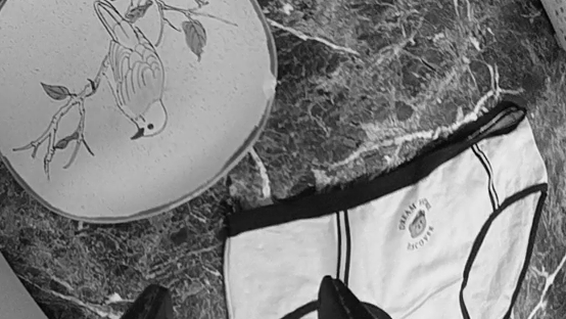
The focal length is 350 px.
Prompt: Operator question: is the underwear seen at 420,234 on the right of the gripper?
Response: Yes

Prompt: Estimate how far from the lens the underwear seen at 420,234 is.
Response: 231 millimeters

